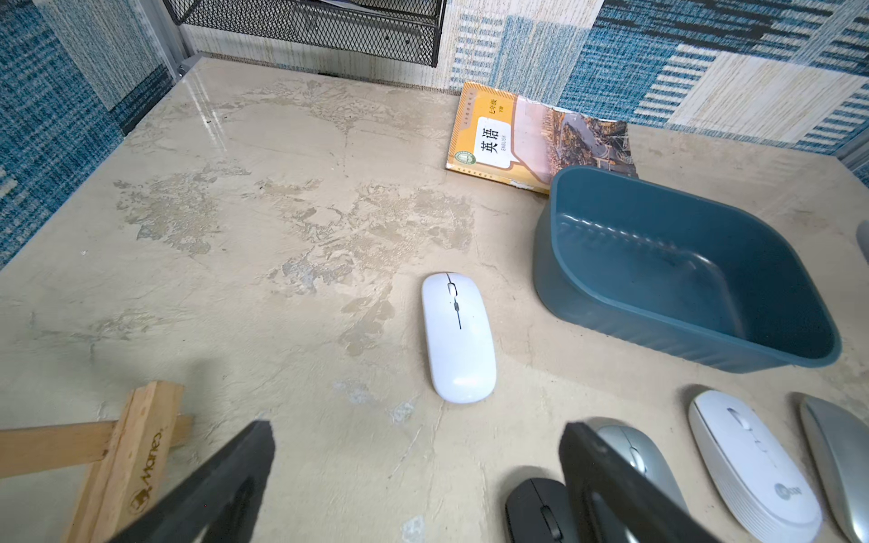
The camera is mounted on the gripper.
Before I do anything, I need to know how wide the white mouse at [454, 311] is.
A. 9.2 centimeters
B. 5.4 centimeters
B
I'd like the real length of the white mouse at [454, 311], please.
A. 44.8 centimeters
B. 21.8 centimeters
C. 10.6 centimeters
C
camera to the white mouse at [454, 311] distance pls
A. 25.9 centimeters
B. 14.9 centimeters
A
